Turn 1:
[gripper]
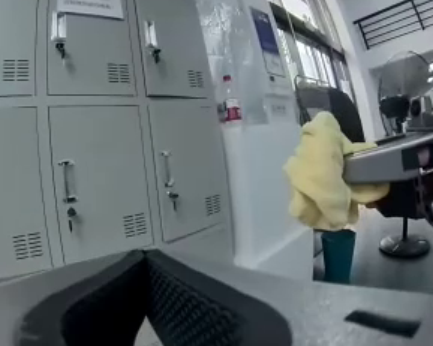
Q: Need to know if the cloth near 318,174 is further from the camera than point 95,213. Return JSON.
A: {"estimate": false}
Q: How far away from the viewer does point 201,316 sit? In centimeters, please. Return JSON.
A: {"estimate_cm": 7}
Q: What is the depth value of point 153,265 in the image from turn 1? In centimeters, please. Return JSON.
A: {"estimate_cm": 10}
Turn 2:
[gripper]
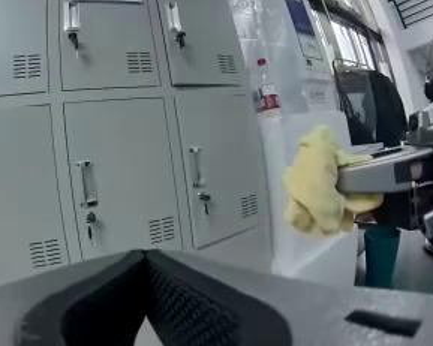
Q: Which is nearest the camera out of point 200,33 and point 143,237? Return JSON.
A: {"estimate": "point 143,237"}
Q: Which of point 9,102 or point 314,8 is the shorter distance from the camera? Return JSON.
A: {"estimate": "point 9,102"}
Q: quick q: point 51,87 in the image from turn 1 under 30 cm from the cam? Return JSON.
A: {"estimate": false}
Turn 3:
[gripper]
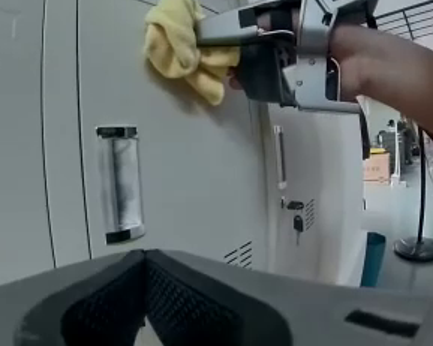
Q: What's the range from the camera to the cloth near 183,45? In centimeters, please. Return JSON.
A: {"estimate_cm": 20}
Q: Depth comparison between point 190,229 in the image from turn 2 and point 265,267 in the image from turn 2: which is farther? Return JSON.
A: {"estimate": "point 265,267 in the image from turn 2"}
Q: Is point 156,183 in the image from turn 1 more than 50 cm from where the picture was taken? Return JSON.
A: {"estimate": true}
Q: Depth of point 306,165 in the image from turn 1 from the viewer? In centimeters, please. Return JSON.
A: {"estimate_cm": 20}
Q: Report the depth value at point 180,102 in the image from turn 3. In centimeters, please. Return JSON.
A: {"estimate_cm": 24}
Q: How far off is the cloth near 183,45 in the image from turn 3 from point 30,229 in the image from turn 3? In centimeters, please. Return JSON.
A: {"estimate_cm": 22}
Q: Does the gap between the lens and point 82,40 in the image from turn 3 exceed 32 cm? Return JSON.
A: {"estimate": false}
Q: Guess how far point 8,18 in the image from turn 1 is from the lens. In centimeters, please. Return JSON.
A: {"estimate_cm": 34}
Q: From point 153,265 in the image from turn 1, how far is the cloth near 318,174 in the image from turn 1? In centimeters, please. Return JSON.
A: {"estimate_cm": 15}
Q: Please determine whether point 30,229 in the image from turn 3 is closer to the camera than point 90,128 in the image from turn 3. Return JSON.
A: {"estimate": true}
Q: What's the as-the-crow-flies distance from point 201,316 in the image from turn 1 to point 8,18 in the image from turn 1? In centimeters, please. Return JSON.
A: {"estimate_cm": 75}
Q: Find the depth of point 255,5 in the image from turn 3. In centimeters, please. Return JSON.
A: {"estimate_cm": 19}
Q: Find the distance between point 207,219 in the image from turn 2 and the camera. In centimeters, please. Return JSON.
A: {"estimate_cm": 65}
